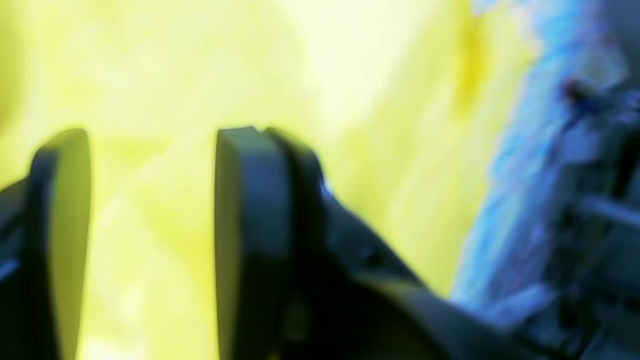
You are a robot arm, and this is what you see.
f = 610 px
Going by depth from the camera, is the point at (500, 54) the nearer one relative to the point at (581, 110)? Yes
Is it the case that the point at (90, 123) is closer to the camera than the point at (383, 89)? Yes
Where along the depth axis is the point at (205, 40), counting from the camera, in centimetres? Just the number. 24.6
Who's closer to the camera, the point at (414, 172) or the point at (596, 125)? point at (414, 172)
